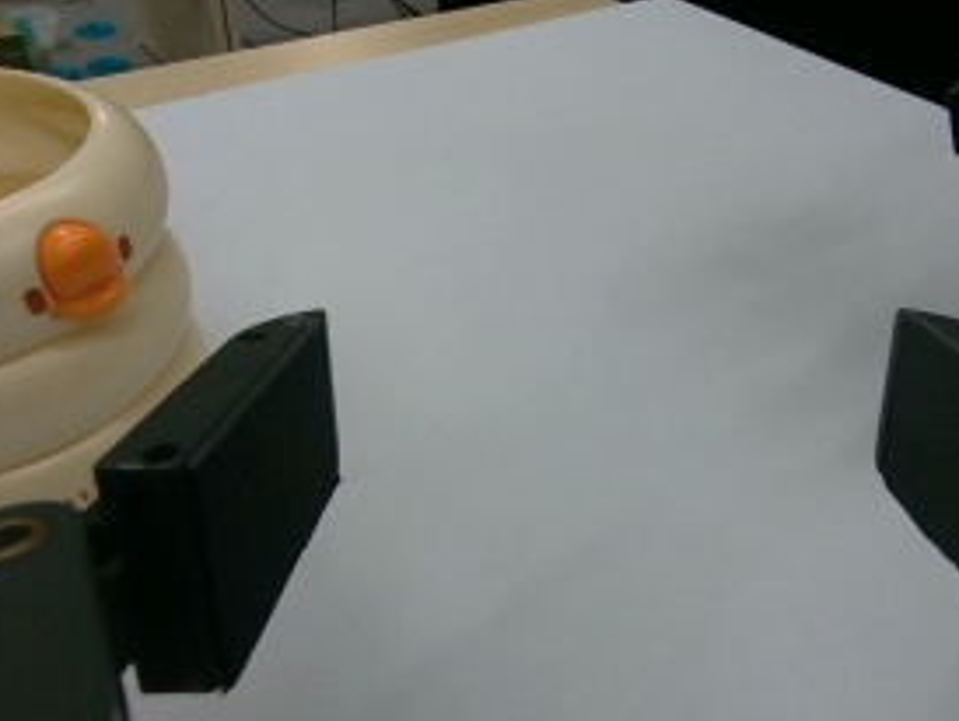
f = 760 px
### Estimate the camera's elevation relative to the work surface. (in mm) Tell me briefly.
The camera is 194 mm above the work surface.

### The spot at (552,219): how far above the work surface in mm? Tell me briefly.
The spot at (552,219) is 0 mm above the work surface.

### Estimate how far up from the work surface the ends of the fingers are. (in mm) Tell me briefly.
To bring its tips level with the work surface, the hand must descend 118 mm.

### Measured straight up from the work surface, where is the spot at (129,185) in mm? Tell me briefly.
Relative to the work surface, the height of the spot at (129,185) is 93 mm.

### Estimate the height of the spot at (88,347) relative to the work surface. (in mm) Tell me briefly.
The spot at (88,347) is 64 mm above the work surface.

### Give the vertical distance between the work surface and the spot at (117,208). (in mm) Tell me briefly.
Relative to the work surface, the height of the spot at (117,208) is 92 mm.

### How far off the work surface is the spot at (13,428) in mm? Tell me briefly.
The spot at (13,428) is 53 mm above the work surface.

